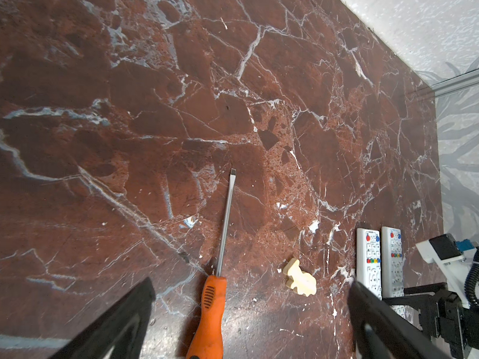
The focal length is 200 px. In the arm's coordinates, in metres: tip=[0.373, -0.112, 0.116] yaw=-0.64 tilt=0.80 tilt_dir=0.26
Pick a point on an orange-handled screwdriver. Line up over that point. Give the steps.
Orange-handled screwdriver: at (211, 304)
Spot straight below the gripper: (182, 253)
Offset right in the image: about 0.021 m
Offset up in the image: about -0.039 m
Image right, in the arm's axes = (cos(yaw), sin(yaw)) = (cos(-0.64), sin(-0.64)) = (0.802, -0.597)
Image up, in the arm's axes = (-sin(yaw), cos(yaw)) = (0.597, 0.802)
Move = offset right * image right + offset up * image up = 0.021 * (0.802, -0.597) + (-0.039) * (0.597, 0.802) = (-0.006, -0.044) m
Goal = tip + move = (0.373, -0.112) + (-0.006, -0.044) = (0.367, -0.156) m
Distance to move = sqrt((-0.006)^2 + (-0.044)^2) = 0.044 m
Lined up before moving (within 0.02 m)? 0.044 >= 0.02, so no
